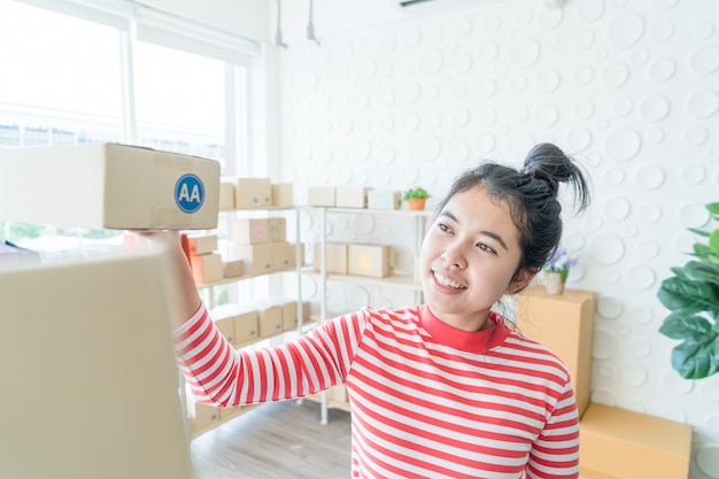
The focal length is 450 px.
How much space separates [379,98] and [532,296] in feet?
5.07

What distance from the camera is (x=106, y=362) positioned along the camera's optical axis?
23 cm

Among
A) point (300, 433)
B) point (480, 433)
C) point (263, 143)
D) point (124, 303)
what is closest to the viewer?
point (124, 303)

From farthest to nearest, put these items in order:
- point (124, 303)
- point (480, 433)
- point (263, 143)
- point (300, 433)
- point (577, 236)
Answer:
point (263, 143) → point (300, 433) → point (577, 236) → point (480, 433) → point (124, 303)

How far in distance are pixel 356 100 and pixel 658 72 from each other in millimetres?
1666

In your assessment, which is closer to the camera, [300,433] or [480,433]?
[480,433]

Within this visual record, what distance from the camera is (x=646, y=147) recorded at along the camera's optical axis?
6.94 ft

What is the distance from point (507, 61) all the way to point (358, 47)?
3.24 ft

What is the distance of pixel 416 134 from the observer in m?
2.76

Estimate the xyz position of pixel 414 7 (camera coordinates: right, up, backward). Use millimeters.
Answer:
(300, 1275, -2484)

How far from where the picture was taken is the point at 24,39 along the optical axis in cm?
215

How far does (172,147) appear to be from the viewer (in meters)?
2.83

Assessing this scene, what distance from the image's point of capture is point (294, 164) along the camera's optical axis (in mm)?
3314

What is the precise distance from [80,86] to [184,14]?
2.40 ft

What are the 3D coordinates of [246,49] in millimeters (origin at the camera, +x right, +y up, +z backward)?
(-785, 1316, -3139)

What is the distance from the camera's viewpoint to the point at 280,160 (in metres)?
3.38

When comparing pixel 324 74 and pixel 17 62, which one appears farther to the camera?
pixel 324 74

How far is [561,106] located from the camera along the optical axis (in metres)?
2.30

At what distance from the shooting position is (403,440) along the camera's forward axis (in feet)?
2.61

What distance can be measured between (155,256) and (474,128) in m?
2.51

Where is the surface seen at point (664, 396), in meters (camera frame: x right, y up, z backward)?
(1.45, -0.75, -2.15)

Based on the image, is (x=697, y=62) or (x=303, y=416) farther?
(x=303, y=416)

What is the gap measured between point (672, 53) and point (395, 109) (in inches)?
56.1
